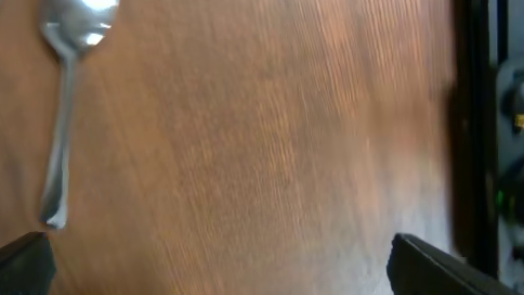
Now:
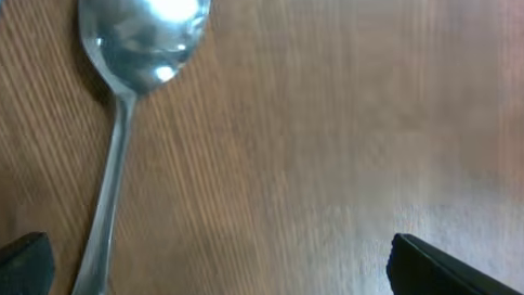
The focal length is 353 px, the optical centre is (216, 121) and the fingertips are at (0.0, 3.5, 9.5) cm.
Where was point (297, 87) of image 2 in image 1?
[181, 52]
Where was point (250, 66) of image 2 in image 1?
[150, 38]
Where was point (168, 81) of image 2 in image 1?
[97, 46]
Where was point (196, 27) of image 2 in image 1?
[112, 13]
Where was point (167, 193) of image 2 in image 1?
[103, 123]
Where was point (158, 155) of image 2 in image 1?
[95, 97]
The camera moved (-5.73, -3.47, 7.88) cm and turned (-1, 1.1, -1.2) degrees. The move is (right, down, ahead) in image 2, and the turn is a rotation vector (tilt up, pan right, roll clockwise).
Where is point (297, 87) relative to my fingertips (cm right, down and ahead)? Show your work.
Same point in image 1: (181, 52)
Lens distortion: small
With the camera's turn undone = (181, 52) rotated by (1, -1.1, 1.2) degrees = (176, 45)
Shift in x = 176 - 297 = -121 px
Pixels from centre = 176 - 216 = -40 px
Depth = (focal length × move right - pixels from centre × move ahead) / shift = (353 × (-5.73) - (-40) × 7.88) / (-121) = (-2022.69 - (-315.2)) / (-121) = -1707.49 / (-121) = 14.1 cm
Right of the camera = (x - centre x) × depth / focal length = (297 - 216) × 14.1 / 353 = 3.2 cm
Down from the camera = (y - centre y) × depth / focal length = (87 - 121) × 14.1 / 353 = -1.4 cm
From the fingertips = (right, down, depth) - fingertips = (3.2, -1.4, 14.1) - (0.0, 3.5, 9.5) = (3.2, -4.9, 4.6) cm
Between the fingers? no
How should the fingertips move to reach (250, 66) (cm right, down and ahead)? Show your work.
Same point in image 1: (150, 38)
Lens distortion: small
With the camera's turn undone = (150, 38) rotated by (1, -1.1, 1.2) degrees = (144, 30)
Shift in x = 144 - 250 = -106 px
Pixels from centre = 144 - 216 = -72 px
Depth = (focal length × move right - pixels from centre × move ahead) / shift = (353 × (-5.73) - (-72) × 7.88) / (-106) = (-2022.69 - (-567.36)) / (-106) = -1455.33 / (-106) = 13.7 cm
Right of the camera = (x - centre x) × depth / focal length = (250 - 216) × 13.7 / 353 = 1.3 cm
Down from the camera = (y - centre y) × depth / focal length = (66 - 121) × 13.7 / 353 = -2.1 cm
From the fingertips = (right, down, depth) - fingertips = (1.3, -2.1, 13.7) - (0.0, 3.5, 9.5) = (1.3, -5.6, 4.2) cm
Between the fingers? no
